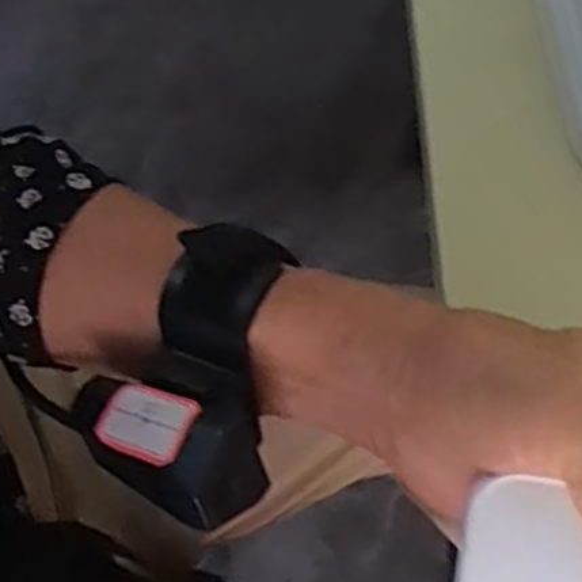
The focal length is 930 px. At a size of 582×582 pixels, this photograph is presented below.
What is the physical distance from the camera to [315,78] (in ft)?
3.777

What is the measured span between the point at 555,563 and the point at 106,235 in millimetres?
188

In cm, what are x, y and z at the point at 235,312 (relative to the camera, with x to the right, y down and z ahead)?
(-1.9, 0.7, 31.4)

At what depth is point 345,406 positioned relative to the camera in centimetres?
30.7

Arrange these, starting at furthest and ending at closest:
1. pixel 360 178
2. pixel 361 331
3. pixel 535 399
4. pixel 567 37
pixel 360 178 > pixel 567 37 > pixel 361 331 > pixel 535 399

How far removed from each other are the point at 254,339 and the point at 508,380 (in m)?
0.092

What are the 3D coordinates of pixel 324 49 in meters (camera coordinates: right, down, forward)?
(0.042, -0.305, 1.151)

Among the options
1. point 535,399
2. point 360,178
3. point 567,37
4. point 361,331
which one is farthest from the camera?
point 360,178

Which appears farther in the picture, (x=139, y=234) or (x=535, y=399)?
(x=139, y=234)

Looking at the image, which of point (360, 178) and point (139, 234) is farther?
point (360, 178)

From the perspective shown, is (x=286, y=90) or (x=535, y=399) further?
(x=286, y=90)

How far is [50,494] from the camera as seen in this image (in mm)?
456

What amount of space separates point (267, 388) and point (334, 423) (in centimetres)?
2.5

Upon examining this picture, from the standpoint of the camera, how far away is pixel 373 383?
28.5 cm

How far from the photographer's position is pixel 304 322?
29.8 cm

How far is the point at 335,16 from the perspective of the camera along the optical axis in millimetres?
1145

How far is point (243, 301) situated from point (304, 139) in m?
0.860

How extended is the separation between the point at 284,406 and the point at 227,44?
2.976 ft

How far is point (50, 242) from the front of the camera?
0.343 m

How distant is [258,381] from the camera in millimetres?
319

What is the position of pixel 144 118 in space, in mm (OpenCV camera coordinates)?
(-194, -228, 1210)

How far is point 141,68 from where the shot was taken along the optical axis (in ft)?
3.928

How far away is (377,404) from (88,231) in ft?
0.418
